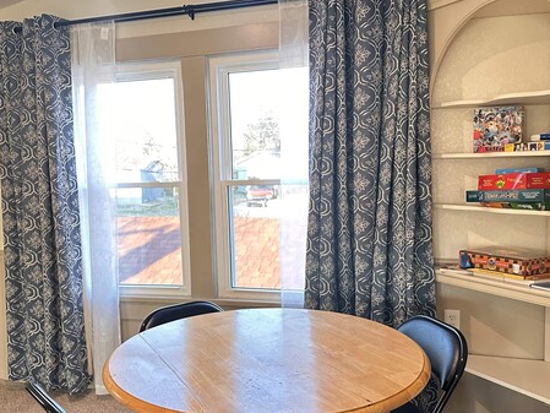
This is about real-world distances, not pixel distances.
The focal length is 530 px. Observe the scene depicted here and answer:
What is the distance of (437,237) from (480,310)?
43 centimetres

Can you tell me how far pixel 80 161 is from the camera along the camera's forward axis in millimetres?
3128

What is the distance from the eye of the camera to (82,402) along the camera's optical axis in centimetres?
312

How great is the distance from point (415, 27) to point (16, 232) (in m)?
2.58

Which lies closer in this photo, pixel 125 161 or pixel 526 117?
pixel 526 117

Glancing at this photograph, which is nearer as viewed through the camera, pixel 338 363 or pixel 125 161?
pixel 338 363

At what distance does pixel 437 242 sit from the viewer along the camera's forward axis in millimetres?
2856

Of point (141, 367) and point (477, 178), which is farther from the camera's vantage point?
point (477, 178)

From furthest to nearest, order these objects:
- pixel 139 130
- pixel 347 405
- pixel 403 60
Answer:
1. pixel 139 130
2. pixel 403 60
3. pixel 347 405

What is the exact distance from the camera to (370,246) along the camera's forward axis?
2.75 m

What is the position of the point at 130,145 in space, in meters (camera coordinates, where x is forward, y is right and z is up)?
(3.32, -0.92, 0.39)

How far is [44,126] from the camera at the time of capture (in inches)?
121

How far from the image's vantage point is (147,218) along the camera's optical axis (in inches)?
131

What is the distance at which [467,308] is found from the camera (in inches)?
111

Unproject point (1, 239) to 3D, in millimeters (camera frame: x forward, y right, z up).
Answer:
(3435, -1835, -222)

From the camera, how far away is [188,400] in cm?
149

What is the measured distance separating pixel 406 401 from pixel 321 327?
640 millimetres

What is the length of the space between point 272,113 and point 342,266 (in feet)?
3.24

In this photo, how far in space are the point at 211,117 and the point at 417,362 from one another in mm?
1922

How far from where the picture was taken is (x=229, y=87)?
3.15 metres

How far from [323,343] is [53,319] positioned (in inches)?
77.4

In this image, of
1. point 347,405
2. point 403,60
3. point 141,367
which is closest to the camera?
point 347,405

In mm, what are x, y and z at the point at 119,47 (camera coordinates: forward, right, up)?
(3125, -928, 947)
